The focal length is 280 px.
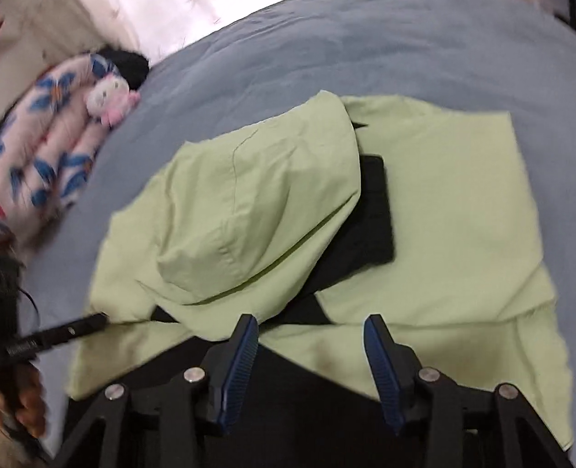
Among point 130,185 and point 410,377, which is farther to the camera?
point 130,185

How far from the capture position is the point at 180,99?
59.5 cm

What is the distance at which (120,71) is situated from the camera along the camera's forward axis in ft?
2.845

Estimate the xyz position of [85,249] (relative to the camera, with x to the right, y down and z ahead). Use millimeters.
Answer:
(-426, 26, 473)

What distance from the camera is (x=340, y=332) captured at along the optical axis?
0.643 ft

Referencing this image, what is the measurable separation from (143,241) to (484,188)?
16.37 inches

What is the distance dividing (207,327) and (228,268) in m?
0.054

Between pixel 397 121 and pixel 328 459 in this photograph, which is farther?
pixel 397 121

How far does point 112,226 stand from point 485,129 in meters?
0.570

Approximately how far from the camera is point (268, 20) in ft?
2.247

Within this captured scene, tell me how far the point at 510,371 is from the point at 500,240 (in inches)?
3.80

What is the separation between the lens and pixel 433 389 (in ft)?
0.207

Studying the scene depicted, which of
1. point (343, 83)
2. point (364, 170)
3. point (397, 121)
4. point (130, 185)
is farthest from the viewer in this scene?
point (130, 185)

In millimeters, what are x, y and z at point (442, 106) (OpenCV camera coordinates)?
(179, -154, 269)

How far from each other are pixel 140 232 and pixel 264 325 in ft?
0.867

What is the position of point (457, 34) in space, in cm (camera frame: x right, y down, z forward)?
(28.2, -35.5, 32.4)

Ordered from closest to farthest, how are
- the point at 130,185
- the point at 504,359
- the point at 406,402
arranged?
the point at 406,402, the point at 504,359, the point at 130,185

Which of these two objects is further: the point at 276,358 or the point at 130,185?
the point at 130,185

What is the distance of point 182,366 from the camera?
0.236m

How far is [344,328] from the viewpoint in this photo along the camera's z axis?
196mm

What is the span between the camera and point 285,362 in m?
0.198

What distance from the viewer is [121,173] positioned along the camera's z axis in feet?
1.809

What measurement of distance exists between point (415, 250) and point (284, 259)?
106mm
